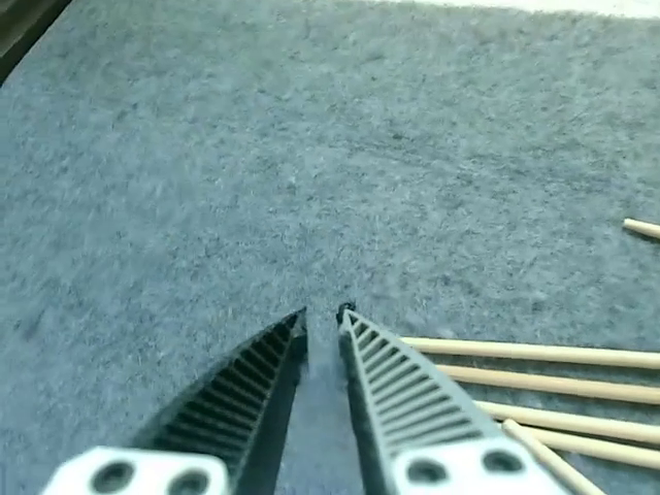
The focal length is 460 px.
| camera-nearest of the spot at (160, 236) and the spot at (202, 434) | spot at (202, 434) |
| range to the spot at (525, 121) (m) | 0.23 |
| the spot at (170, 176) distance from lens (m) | 0.29 |
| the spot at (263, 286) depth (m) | 0.23 |
